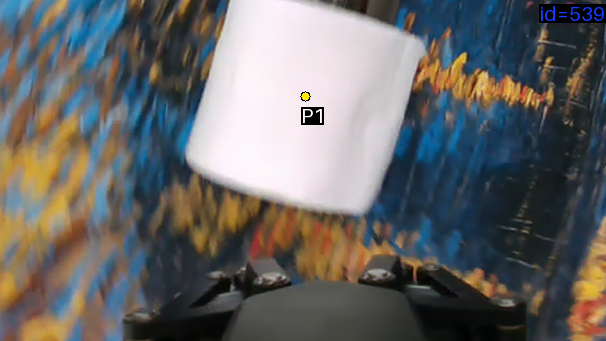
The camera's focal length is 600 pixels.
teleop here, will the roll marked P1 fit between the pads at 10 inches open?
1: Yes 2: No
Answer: 1: Yes
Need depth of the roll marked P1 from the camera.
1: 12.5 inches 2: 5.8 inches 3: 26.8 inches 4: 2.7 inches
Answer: 1: 12.5 inches
